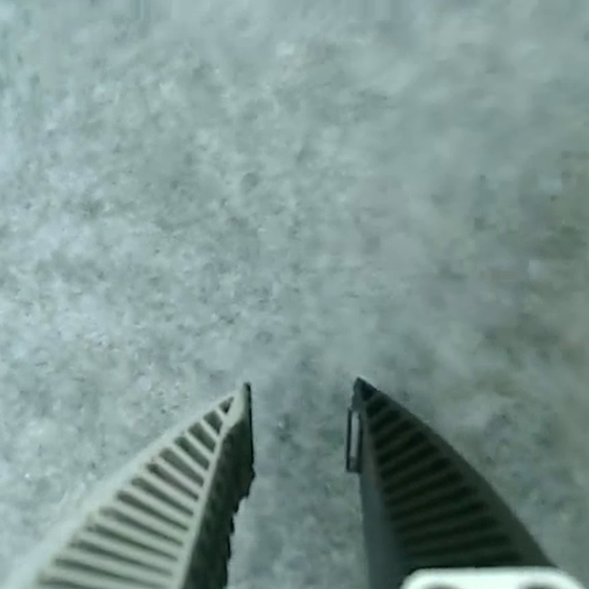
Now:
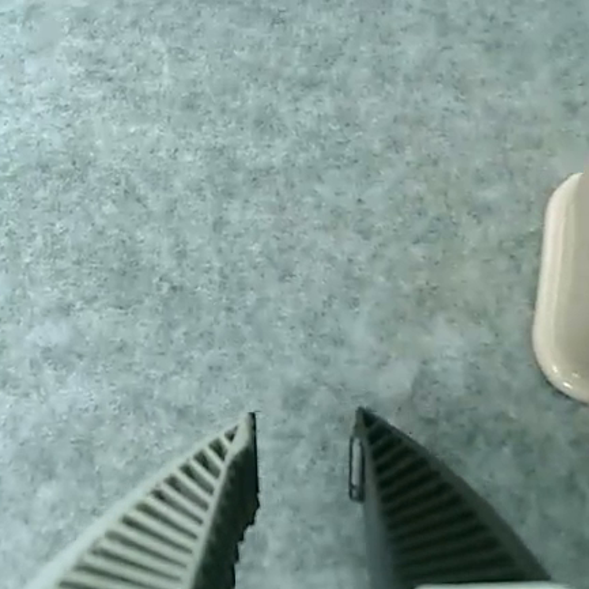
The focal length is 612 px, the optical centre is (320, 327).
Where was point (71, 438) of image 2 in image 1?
[75, 373]
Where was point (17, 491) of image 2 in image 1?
[0, 420]
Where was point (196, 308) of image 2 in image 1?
[254, 256]
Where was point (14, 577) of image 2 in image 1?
out of view
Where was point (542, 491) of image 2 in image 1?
[588, 565]
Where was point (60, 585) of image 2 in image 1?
on the gripper
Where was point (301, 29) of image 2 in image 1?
out of view
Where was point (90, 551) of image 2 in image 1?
on the gripper
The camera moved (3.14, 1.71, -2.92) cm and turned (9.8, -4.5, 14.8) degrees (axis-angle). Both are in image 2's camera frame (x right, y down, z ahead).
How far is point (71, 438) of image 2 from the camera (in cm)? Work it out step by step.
Match in image 1: (75, 373)
Lens distortion: small
Corrected for the turn = (75, 373) rotated by (-9.8, 4.5, -14.8) degrees = (154, 533)
Parallax in y = 533 - 438 = 95 px
Pixels from centre = 533 - 327 = 206 px
Depth = (focal length × move down - pixels from centre × move ahead) / parallax = (612 × 1.71 - 206 × (-2.92)) / 95 = (1046.52 - (-601.52)) / 95 = 1648.04 / 95 = 17.3 cm
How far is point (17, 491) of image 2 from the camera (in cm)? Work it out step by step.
Match in image 1: (0, 420)
Lens distortion: small
Corrected for the turn = (0, 420) rotated by (-9.8, 4.5, -14.8) degrees = (92, 600)
Parallax in y = 600 - 491 = 109 px
Pixels from centre = 600 - 327 = 273 px
Depth = (focal length × move down - pixels from centre × move ahead) / parallax = (612 × 1.71 - 273 × (-2.92)) / 109 = (1046.52 - (-797.16)) / 109 = 1843.68 / 109 = 16.9 cm
